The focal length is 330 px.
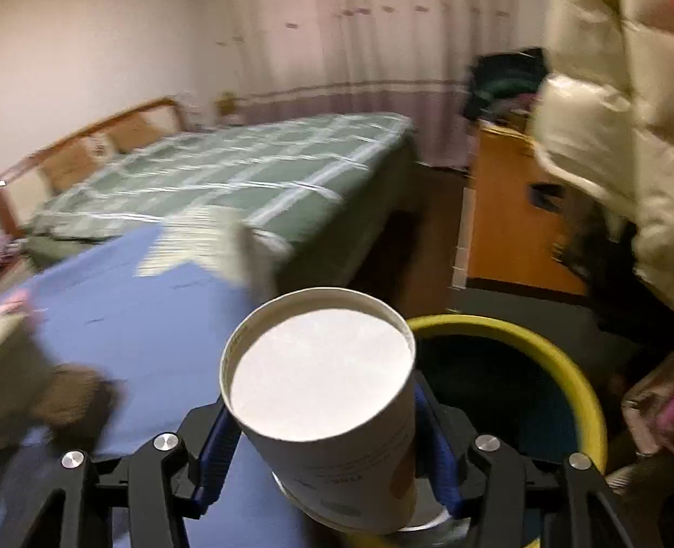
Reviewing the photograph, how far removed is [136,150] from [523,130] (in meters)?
2.571

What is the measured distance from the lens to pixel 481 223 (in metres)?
0.693

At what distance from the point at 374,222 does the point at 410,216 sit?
858 mm

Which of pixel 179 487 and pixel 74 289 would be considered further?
pixel 74 289

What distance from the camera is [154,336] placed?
25.2 cm

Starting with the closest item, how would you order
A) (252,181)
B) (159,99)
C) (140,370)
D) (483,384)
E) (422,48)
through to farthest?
(140,370) < (483,384) < (252,181) < (422,48) < (159,99)

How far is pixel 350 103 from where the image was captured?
2646 millimetres

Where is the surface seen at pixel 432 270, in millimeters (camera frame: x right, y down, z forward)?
(489, -20, 1650)

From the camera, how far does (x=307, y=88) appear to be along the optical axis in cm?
270.6

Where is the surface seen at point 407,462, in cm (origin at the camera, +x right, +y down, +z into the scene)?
(2.2, 5.7, 8.8)

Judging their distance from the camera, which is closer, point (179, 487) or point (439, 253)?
point (179, 487)

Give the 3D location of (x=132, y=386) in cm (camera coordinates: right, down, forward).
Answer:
(-15.6, 8.4, 20.8)

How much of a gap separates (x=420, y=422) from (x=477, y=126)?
1857 millimetres

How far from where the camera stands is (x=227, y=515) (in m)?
0.133

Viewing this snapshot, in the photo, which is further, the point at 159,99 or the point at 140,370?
the point at 159,99

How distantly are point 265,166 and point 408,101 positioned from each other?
1770 mm

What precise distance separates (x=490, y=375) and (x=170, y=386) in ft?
0.945

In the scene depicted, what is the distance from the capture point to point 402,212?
220.8cm

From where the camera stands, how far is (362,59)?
94.14 inches

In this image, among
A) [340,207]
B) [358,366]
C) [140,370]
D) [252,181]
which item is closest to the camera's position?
[358,366]

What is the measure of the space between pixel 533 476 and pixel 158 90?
3.349 m

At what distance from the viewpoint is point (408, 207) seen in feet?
7.458

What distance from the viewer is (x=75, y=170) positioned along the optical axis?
5.512 ft
